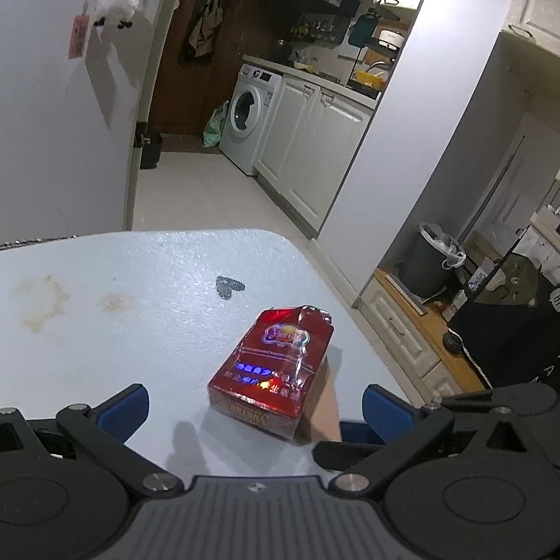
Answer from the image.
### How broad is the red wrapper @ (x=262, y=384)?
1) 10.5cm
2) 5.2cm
2

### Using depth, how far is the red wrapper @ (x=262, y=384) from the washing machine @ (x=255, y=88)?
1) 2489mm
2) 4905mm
1

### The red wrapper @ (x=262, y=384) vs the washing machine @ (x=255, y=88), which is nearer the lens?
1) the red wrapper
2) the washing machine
1

